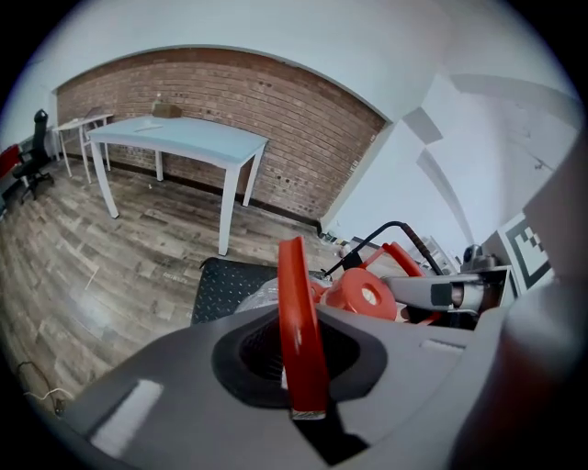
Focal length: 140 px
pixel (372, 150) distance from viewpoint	1065 millimetres
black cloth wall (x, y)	no black cloth wall in this image
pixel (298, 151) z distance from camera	1163 millimetres
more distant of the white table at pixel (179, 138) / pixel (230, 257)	pixel (230, 257)
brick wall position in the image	(267, 110)
